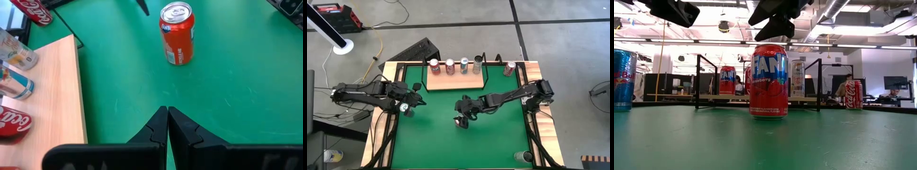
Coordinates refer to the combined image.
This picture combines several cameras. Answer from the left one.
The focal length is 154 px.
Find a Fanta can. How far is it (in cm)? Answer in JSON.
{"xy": [177, 33], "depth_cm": 26.8}
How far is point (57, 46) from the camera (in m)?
0.418
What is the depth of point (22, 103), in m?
0.341
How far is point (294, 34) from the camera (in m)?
0.325
